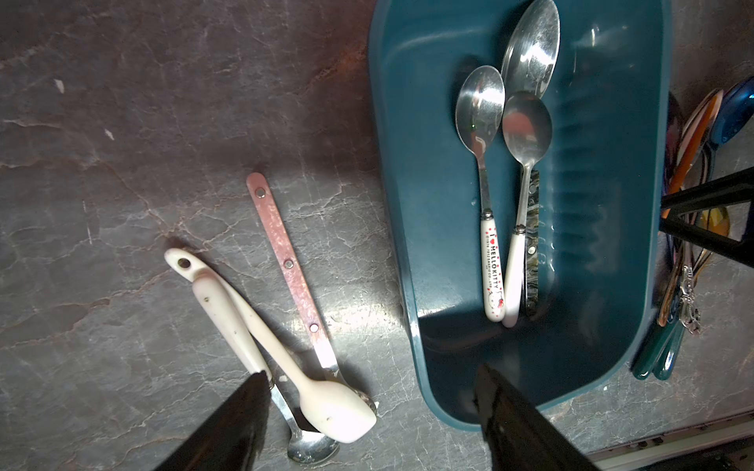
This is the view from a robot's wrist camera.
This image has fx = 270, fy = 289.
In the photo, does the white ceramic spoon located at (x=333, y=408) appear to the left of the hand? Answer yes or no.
Yes

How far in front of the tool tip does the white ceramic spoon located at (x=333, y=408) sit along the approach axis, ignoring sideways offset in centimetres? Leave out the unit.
5.0

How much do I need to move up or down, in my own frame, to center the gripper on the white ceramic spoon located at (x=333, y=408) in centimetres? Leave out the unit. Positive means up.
-9.5

